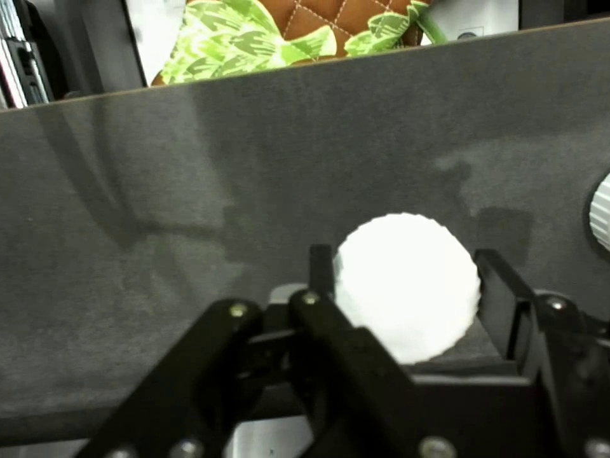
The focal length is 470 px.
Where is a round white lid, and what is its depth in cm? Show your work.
Location: (408, 290)
Endpoints: (357, 227), (457, 342)
Apparent size = √((457 - 357)² + (342 - 227)²) = 152 px
Physical size ≈ 5.1 cm
Distance from the camera = focal length · physical size / apparent size = 470 · 5.1 / 152 = 15.8 cm
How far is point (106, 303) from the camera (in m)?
0.231
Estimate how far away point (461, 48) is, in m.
0.191
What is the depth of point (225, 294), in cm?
23.0
